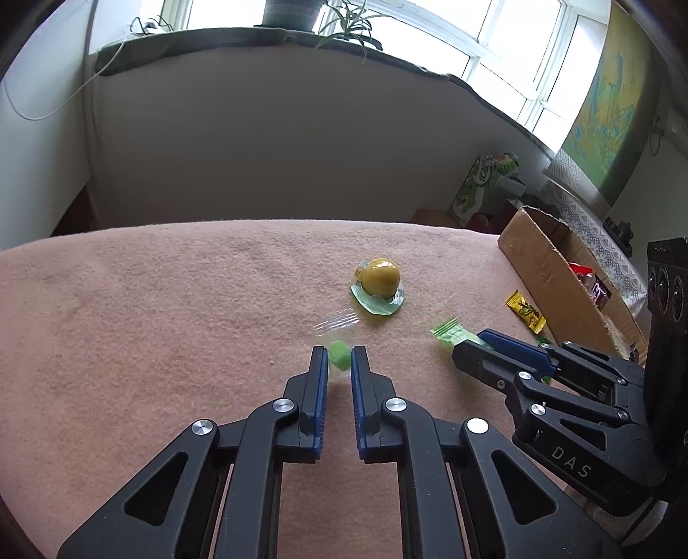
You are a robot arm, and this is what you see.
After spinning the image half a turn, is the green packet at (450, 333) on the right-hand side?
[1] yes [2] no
2
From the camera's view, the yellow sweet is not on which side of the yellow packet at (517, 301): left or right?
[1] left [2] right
2
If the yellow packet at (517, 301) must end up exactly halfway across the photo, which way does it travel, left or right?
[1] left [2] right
1
